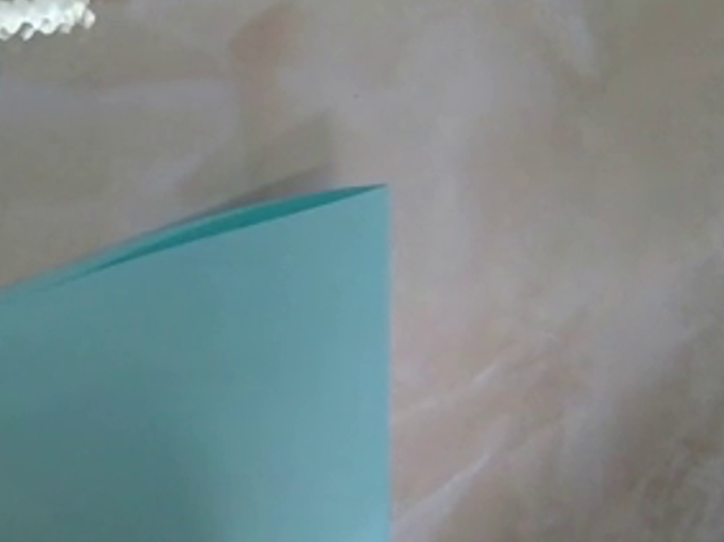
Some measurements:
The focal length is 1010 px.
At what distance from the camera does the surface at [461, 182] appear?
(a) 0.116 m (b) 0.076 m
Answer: (a) 0.116 m
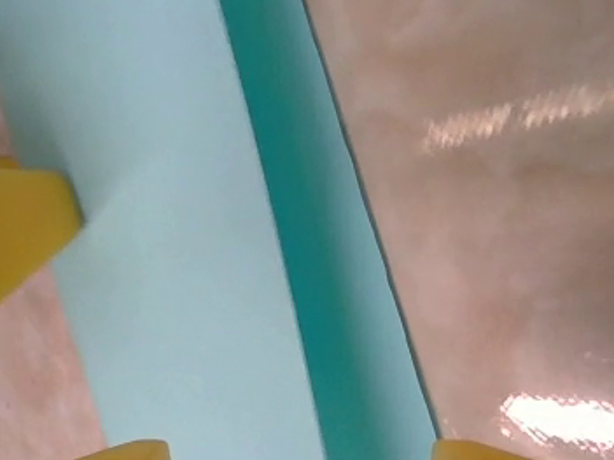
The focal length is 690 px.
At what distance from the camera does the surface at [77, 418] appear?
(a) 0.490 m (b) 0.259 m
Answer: (b) 0.259 m
